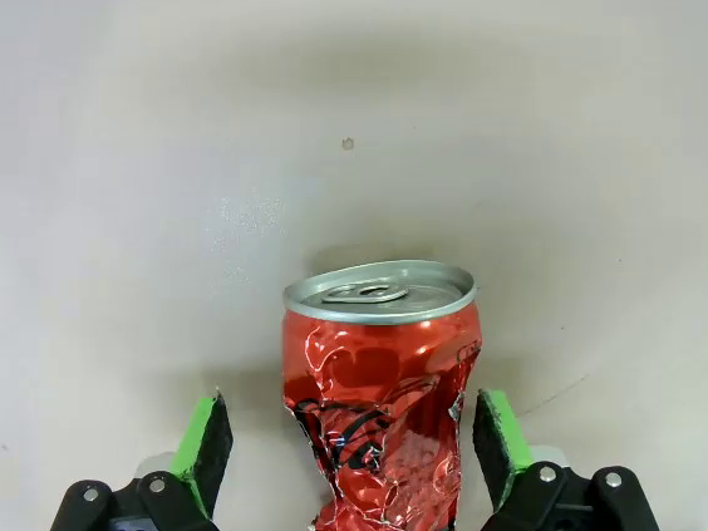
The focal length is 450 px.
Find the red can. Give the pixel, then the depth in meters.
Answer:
[379,403], 0.106 meters

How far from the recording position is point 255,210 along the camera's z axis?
13.6cm

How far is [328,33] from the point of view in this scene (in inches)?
4.90

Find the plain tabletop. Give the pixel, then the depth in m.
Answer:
[127, 163], 0.129 m

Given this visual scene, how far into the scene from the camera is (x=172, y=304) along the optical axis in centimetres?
14.1

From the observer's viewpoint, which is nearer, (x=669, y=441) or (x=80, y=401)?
(x=80, y=401)

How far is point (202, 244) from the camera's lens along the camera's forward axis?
13.7 centimetres

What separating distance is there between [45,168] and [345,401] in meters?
0.123

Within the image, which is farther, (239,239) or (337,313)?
(239,239)

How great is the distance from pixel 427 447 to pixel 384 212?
71 mm

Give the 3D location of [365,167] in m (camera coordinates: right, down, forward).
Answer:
(0.004, -0.030, 0.136)

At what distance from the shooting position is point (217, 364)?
0.485 ft

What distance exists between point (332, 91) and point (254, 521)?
16.8 cm

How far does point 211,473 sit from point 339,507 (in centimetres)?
4.4

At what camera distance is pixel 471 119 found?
0.440 feet

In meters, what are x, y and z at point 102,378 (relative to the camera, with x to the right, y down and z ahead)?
(-0.093, 0.041, 0.146)

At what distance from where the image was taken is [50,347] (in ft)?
0.464

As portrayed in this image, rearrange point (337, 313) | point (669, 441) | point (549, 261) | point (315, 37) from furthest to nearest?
point (669, 441) → point (549, 261) → point (315, 37) → point (337, 313)

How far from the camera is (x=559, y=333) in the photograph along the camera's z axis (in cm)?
15.4
